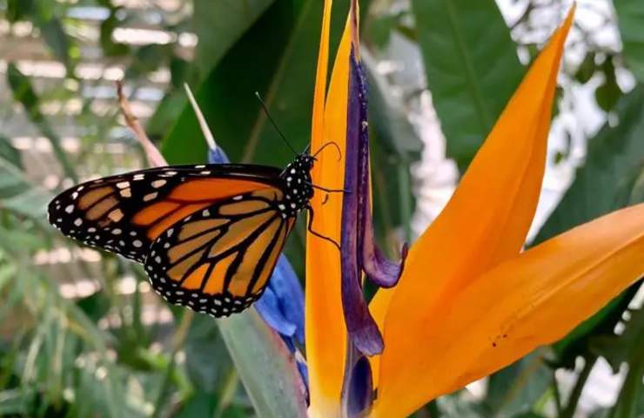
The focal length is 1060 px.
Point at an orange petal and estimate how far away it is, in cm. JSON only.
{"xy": [472, 224], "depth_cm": 21.6}
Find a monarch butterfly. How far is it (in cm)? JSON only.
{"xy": [194, 226], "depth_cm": 28.2}
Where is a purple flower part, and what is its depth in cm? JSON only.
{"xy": [356, 220], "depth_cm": 21.7}
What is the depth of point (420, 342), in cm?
22.3
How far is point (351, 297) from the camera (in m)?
0.218
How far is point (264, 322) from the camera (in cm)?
24.5
